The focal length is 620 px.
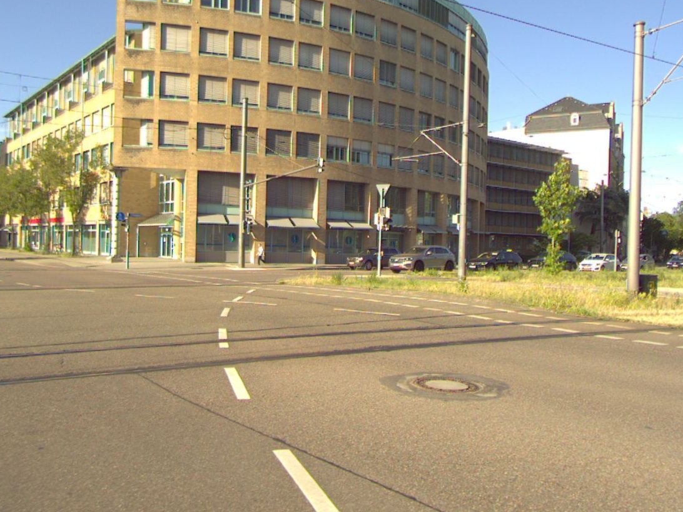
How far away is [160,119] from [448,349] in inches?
1603

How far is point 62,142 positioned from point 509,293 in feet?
151

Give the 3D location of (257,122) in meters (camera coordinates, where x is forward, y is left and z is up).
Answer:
(47.80, 6.67, 10.11)

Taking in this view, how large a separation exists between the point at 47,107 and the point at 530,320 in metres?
76.7

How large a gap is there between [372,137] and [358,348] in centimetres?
4713

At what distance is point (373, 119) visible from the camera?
54269 mm

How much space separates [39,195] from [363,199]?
32059 mm

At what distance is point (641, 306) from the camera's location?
52.1 ft

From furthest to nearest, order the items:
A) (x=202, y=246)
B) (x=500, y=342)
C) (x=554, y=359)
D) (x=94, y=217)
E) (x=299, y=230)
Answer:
1. (x=94, y=217)
2. (x=299, y=230)
3. (x=202, y=246)
4. (x=500, y=342)
5. (x=554, y=359)

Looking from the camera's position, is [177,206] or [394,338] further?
[177,206]

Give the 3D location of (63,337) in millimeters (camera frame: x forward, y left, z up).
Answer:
(8287, 3906, -1104)

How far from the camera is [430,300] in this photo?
15.6 meters

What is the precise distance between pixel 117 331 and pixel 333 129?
145 ft

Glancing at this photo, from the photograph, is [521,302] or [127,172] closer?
[521,302]

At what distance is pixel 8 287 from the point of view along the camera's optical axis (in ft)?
51.3

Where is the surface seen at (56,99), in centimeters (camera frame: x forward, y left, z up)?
(7027, 3426, 1805)

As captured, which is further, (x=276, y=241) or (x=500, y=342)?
(x=276, y=241)

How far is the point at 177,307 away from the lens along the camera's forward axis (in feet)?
39.6

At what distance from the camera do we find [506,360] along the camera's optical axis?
8.20 metres

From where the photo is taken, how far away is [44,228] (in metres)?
72.5

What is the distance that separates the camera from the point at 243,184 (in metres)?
43.4

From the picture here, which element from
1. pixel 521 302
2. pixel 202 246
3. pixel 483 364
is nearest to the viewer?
pixel 483 364

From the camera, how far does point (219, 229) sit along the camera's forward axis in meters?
47.6
